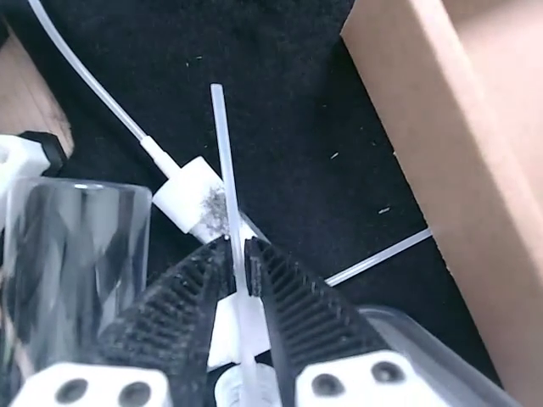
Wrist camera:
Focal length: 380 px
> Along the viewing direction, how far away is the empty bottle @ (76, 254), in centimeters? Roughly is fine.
12 cm
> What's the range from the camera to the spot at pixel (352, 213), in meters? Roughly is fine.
0.15 m
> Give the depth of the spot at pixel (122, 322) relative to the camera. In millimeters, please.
90 mm
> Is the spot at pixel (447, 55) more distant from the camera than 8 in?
no
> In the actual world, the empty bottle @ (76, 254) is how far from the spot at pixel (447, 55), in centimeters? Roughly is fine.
12 cm
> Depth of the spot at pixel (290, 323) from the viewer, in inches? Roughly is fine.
4 in
